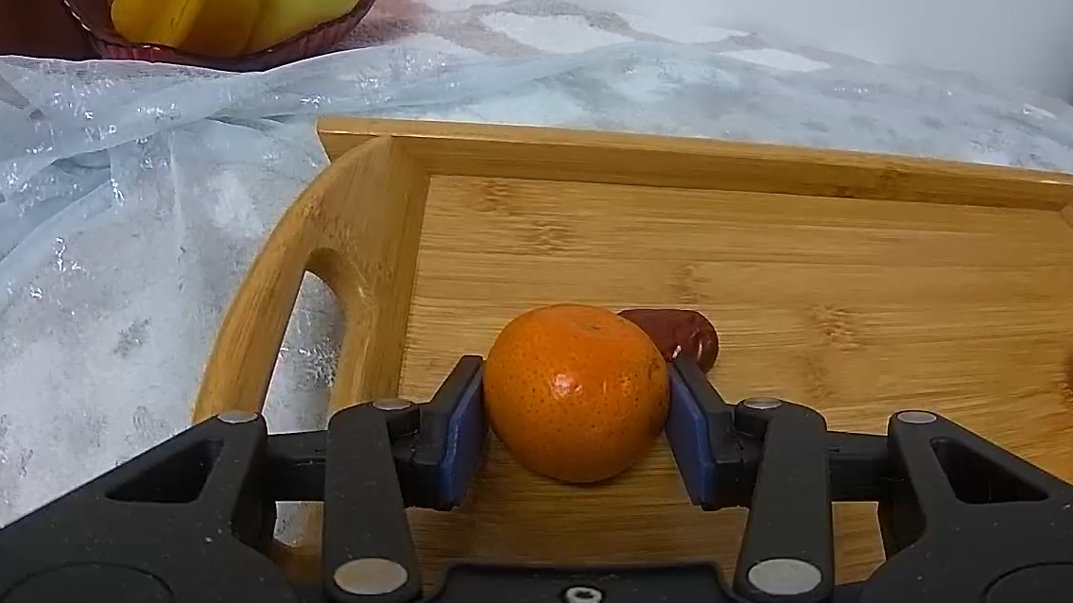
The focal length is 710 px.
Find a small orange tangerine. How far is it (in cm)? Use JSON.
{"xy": [577, 389], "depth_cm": 12.9}
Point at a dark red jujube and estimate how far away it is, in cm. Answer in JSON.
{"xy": [680, 335], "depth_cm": 17.9}
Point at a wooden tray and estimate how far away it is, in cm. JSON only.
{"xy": [774, 182], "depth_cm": 27.4}
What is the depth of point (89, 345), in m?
0.176
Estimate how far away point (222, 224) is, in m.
0.228
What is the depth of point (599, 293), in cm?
21.5
